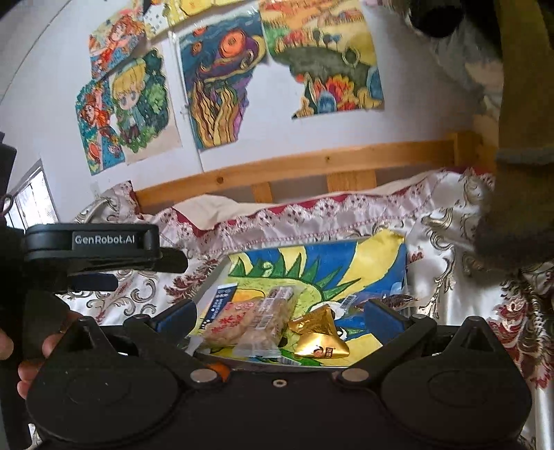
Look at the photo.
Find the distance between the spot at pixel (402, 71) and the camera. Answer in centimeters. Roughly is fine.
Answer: 49 centimeters
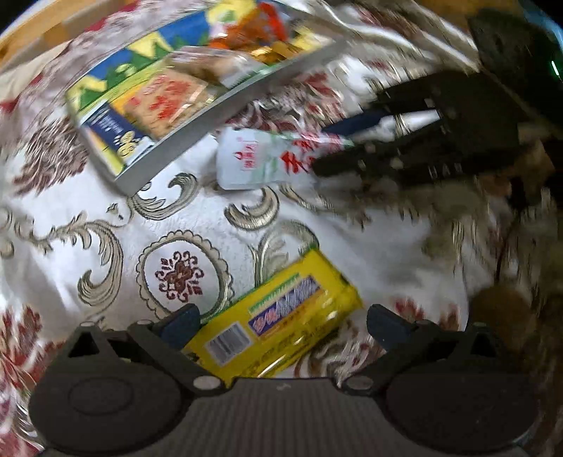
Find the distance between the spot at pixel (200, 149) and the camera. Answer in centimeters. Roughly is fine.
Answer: 24 centimeters
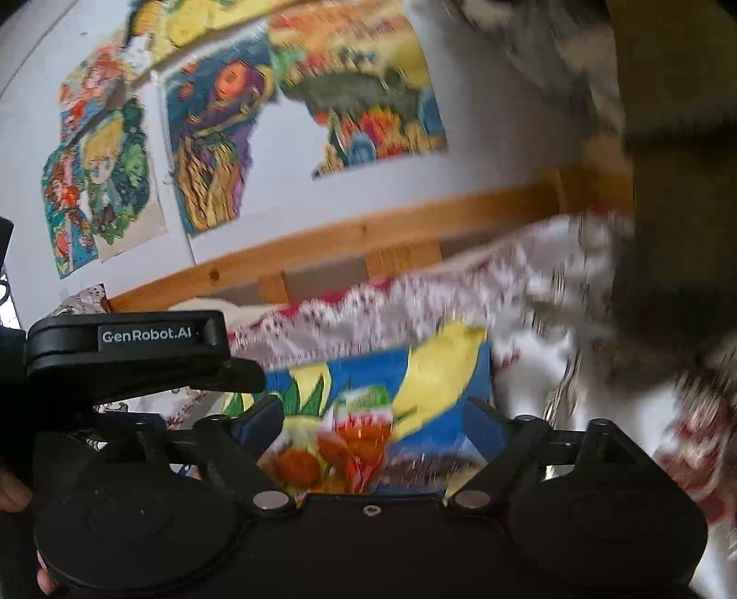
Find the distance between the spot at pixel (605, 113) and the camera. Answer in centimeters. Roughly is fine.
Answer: 26 centimeters
